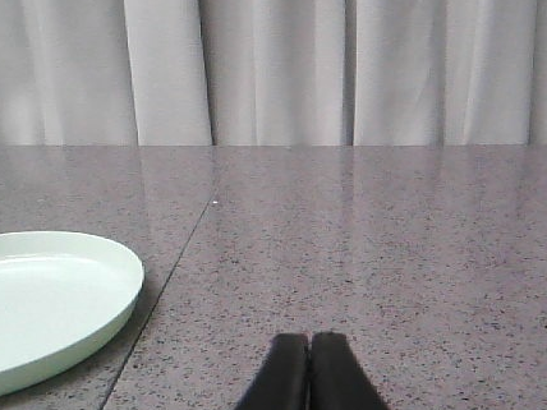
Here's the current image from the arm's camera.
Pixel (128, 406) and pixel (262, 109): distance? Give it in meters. 0.514 m.
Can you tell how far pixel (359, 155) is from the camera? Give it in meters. 0.718 m.
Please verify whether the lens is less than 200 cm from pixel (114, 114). Yes.
